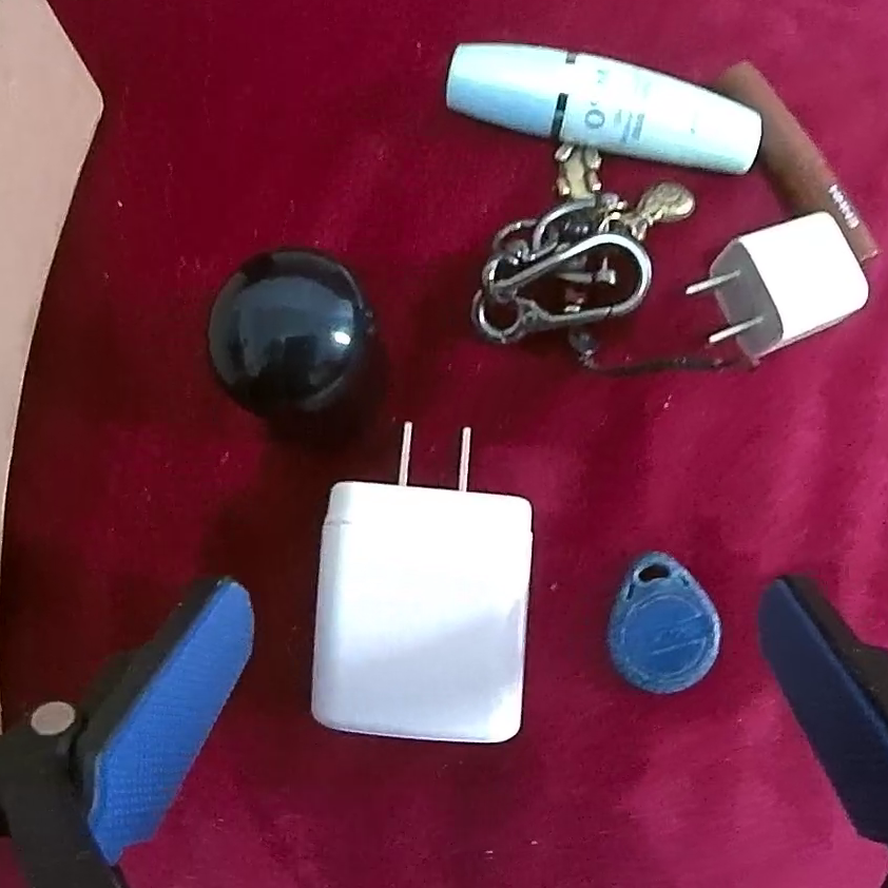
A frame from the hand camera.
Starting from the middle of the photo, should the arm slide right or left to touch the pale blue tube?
Right.
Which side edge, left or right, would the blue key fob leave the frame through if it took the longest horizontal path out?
Left.
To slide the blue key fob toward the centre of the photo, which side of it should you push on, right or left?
Right.
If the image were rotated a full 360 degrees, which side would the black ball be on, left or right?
Left.
